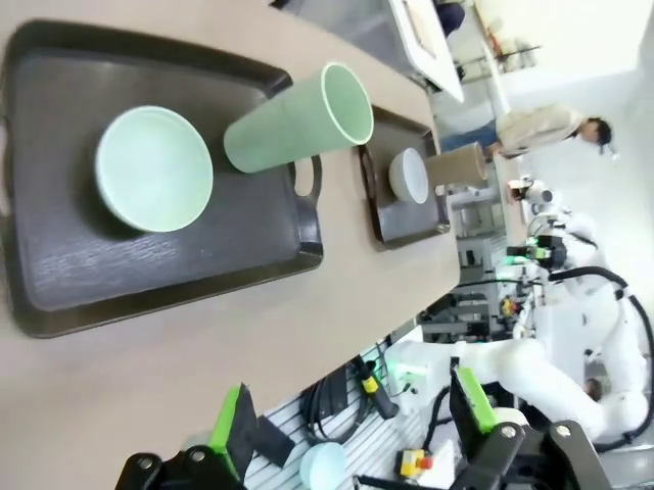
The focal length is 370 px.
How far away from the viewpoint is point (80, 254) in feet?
0.933

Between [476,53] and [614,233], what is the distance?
243.9 cm

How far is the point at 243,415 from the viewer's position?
117 mm

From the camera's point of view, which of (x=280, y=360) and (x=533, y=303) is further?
(x=533, y=303)

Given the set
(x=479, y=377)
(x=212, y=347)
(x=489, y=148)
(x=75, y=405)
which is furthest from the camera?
(x=489, y=148)

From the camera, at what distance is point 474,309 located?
2467 mm

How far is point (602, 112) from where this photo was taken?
10.033ft

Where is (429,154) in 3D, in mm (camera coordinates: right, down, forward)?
(286, -257, 919)

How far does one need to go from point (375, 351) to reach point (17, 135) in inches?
35.58

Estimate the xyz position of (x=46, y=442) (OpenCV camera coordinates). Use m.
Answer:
(-0.235, 0.163, 0.225)

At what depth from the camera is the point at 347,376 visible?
2.769 feet

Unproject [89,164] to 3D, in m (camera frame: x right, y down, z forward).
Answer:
(-0.218, -0.083, 0.297)

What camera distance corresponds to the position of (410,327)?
1.107 metres

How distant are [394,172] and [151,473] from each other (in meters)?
0.687

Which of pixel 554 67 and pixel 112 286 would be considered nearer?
pixel 112 286

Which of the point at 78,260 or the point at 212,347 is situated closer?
the point at 78,260

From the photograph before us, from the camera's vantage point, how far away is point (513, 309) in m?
2.324

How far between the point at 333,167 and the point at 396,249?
22.3cm

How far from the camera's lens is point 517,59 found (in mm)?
3216

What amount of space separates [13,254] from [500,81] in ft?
13.200

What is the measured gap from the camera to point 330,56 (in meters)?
0.647

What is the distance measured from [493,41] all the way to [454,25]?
639mm

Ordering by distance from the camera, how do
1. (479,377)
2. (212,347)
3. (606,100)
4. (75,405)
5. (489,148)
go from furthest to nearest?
(606,100), (489,148), (479,377), (212,347), (75,405)
